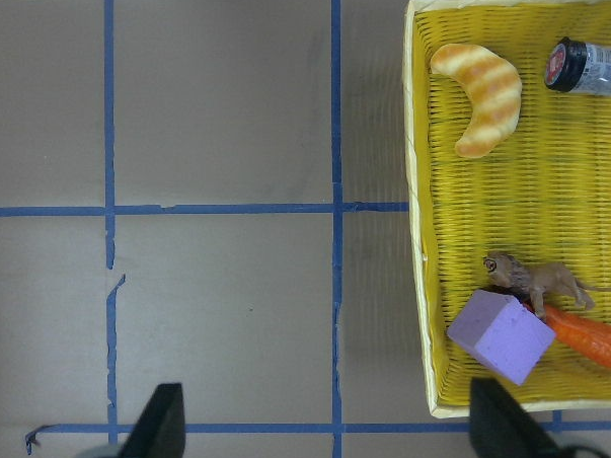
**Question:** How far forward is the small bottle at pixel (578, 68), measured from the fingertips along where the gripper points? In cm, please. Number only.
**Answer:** 30.1

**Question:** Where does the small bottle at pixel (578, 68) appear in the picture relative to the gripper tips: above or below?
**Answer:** above

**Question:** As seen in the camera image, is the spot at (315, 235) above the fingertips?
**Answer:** yes

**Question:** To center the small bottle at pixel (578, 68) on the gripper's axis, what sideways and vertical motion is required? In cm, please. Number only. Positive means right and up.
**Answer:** [+25.7, +17.2]

